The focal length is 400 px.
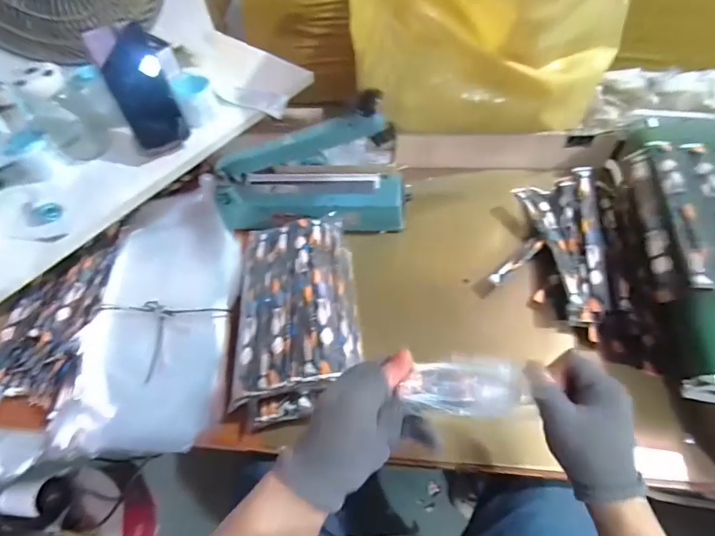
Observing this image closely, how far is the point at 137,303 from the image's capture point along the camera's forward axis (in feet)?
1.927

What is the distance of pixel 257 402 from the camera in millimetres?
496

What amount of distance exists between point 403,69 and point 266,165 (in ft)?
0.832

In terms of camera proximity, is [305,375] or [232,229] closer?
[305,375]

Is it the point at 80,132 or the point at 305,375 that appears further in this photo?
the point at 80,132

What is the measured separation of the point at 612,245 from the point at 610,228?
31 mm

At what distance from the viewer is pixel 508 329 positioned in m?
0.580

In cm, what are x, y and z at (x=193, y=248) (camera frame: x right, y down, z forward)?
(-27.2, -3.3, 65.6)

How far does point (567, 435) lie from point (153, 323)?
1.694ft

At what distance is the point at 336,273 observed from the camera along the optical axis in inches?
20.78

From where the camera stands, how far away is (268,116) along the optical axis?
0.677m

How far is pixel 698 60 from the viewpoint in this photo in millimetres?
1086

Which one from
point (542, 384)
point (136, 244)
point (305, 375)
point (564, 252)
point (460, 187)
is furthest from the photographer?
point (460, 187)

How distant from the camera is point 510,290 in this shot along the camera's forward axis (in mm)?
585

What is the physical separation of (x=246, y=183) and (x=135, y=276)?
0.222 metres

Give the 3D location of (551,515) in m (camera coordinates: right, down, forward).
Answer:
(0.224, 0.286, 0.458)

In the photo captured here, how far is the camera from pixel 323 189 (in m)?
0.631

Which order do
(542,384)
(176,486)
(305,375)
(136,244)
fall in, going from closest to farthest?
(542,384) → (305,375) → (136,244) → (176,486)

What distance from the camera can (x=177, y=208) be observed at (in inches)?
27.26

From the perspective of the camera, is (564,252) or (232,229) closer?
(564,252)

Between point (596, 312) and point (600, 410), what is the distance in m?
0.243

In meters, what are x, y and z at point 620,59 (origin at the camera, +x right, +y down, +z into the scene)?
(0.817, -0.650, 1.233)

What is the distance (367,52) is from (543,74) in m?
0.259
